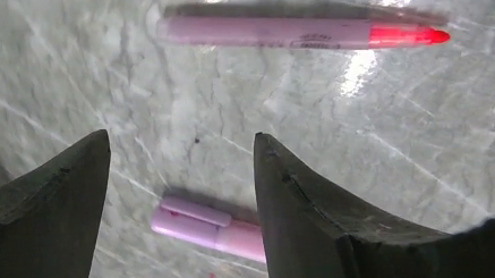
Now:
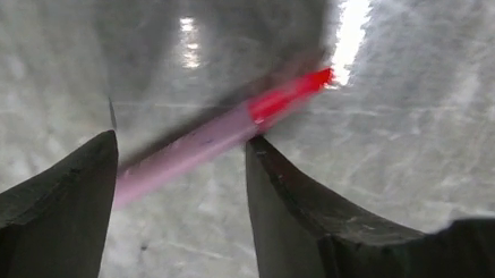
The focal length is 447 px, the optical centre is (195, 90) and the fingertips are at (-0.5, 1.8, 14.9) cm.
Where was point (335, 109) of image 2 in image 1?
[423, 16]
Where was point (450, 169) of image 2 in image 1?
out of view
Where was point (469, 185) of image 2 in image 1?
out of view
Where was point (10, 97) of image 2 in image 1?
out of view
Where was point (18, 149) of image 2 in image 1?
[119, 15]
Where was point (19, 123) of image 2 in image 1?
out of view
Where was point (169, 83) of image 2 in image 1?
out of view
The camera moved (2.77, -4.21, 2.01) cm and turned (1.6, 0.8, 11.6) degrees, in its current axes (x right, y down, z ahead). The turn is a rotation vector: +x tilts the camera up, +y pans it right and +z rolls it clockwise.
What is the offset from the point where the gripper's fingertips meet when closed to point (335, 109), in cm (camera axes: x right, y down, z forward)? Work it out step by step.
In image 1: (423, 16)
Lens distortion: small
With the camera's turn undone = (423, 16) rotated by (-1.6, -0.8, -11.6) degrees = (396, -14)
Disparity in y = -14 - 109 = -123 px
Pixels from centre = -14 - 90 = -104 px
Depth = (focal length * move down - pixels from centre * move ahead) / disparity = (447 * (-4.21) - (-104) * 2.01) / (-123) = (-1881.87 - (-209.04)) / (-123) = -1672.83 / (-123) = 13.6 cm
Right of the camera = (x - centre x) * depth / focal length = (335 - 195) * 13.6 / 447 = 4.3 cm
Down from the camera = (y - centre y) * depth / focal length = (109 - 90) * 13.6 / 447 = 0.6 cm
From the fingertips = (right, down, depth) - fingertips = (4.3, 0.6, 13.6) - (-0.5, 1.8, 14.9) = (4.8, -1.2, -1.3) cm
If I closed now, would that point be between the fingertips? maybe
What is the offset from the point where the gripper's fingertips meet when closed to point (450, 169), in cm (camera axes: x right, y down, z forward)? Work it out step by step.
In image 1: out of view, so can't triangulate
Depth by eye: about 14.5 cm
Right of the camera = (x - centre x) * depth / focal length = (450 - 195) * 14.5 / 447 = 8.3 cm
Down from the camera = (y - centre y) * depth / focal length = (169 - 90) * 14.5 / 447 = 2.6 cm
From the fingertips = (right, down, depth) - fingertips = (8.3, 2.6, 14.5) - (-0.5, 1.8, 14.9) = (8.8, 0.8, -0.4) cm
If I closed now, would that point be between the fingertips? no
